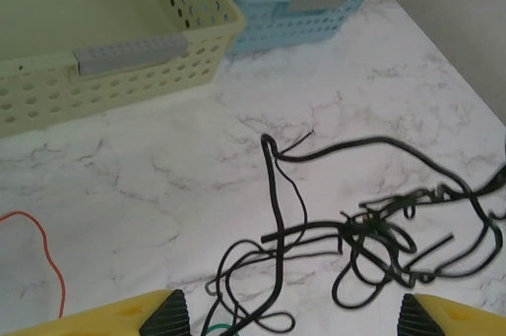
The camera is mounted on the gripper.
[request] For alignment with the green basket @ [83, 36], what lateral step should the arm take?
a) right: 0.19 m
b) left: 0.19 m
[reply] b)
[request] To center the gripper's aim on the blue basket @ [297, 0], which vertical direction in the camera picture?
a) down
b) up
[reply] b)
[request] How deep is the blue basket @ [297, 0] relative to the fingertips, in the gripper's pointing direction?
a) 0.74 m
b) 0.35 m
c) 1.61 m
[reply] b)
